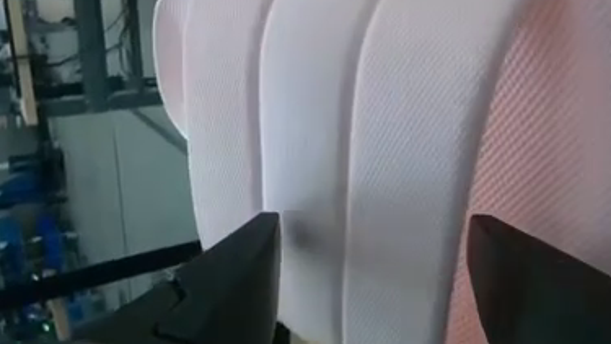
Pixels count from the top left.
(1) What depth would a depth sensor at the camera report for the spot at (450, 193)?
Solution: Looks like 8.8 centimeters.
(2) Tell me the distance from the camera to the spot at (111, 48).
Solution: I'd estimate 280.3 centimeters.
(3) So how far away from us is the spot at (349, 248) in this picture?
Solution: 10.6 centimeters.
